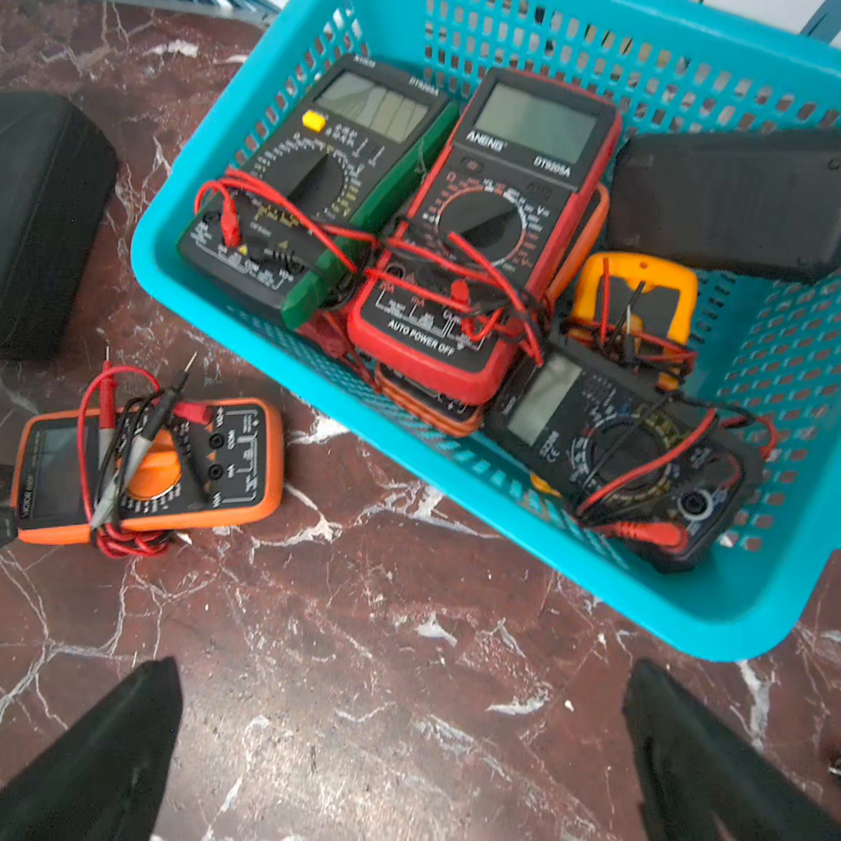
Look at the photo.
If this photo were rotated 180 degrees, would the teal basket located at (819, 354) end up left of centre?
yes

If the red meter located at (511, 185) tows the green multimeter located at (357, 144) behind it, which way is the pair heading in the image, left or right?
right

